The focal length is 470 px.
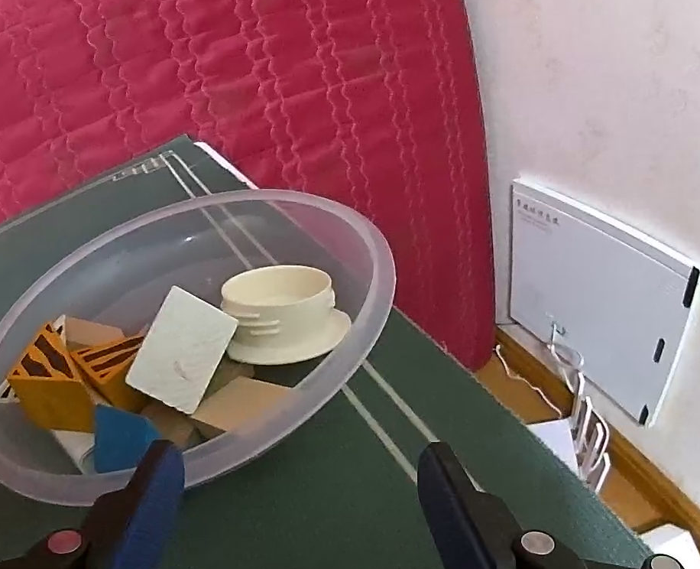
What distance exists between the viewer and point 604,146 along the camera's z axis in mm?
627

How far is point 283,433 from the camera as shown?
14.1cm

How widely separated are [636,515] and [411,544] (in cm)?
86.4

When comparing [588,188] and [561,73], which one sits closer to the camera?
[561,73]

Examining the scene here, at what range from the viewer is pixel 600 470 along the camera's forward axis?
738 mm

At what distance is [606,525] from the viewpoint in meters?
0.13

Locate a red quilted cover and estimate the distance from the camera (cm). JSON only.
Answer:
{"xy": [29, 37], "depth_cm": 44.1}

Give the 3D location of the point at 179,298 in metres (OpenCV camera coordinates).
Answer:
(-0.064, 0.005, 0.170)

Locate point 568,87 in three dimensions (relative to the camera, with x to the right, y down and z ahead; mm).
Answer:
(345, -310, 638)

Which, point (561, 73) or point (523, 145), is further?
point (523, 145)

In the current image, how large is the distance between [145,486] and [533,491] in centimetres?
12.7

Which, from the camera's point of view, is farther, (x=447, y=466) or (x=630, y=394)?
(x=630, y=394)

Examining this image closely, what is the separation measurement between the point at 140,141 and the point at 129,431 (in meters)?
0.54

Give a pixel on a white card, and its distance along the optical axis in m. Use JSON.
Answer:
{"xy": [182, 354], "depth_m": 0.168}

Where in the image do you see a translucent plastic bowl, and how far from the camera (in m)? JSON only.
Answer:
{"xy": [377, 281], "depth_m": 0.199}

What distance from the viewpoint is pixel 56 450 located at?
16.5 centimetres

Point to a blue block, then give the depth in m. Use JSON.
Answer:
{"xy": [121, 434], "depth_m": 0.144}

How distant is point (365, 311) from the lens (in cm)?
18.3

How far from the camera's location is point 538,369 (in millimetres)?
977

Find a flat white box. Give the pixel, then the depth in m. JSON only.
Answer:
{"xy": [602, 297], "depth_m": 0.725}

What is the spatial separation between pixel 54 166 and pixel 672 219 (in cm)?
85.9

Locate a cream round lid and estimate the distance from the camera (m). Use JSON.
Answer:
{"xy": [277, 304], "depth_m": 0.207}

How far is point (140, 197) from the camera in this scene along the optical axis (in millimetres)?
448
